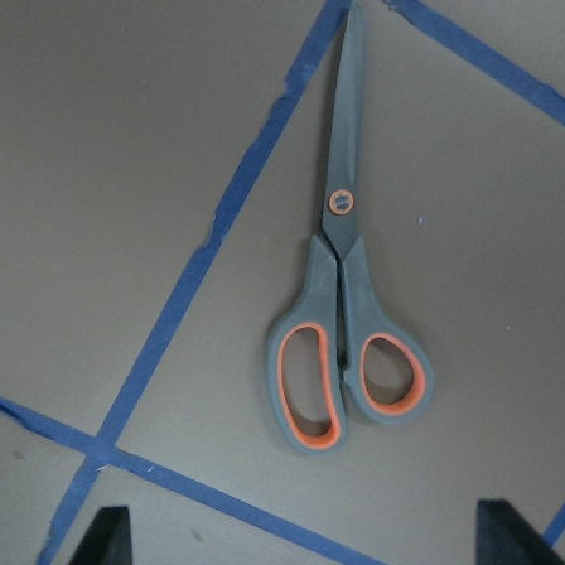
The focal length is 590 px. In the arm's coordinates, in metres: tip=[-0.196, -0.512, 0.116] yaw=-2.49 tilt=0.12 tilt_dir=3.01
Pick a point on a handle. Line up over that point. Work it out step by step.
Handle: at (313, 312)
Spot straight below the gripper: (260, 377)
Offset right in the picture ~ 0.025 m
Offset up in the picture ~ 0.033 m
Picture right, in the arm's axes = (cos(yaw), sin(yaw)) = (cos(-2.49), sin(-2.49)) = (-0.795, -0.606)
Picture up, in the arm's axes = (-sin(yaw), cos(yaw)) = (0.606, -0.795)
Move = offset right * picture right + offset up * picture up = 0.025 * (-0.795, -0.606) + 0.033 * (0.606, -0.795) = (0.000, -0.041) m
New position = tip + move = (-0.196, -0.512) + (0.000, -0.041) = (-0.196, -0.553) m
Distance to move = sqrt(0.000**2 + (-0.041)**2) = 0.041 m
Lined up already (within 0.02 m)? 0.041 >= 0.02, so no
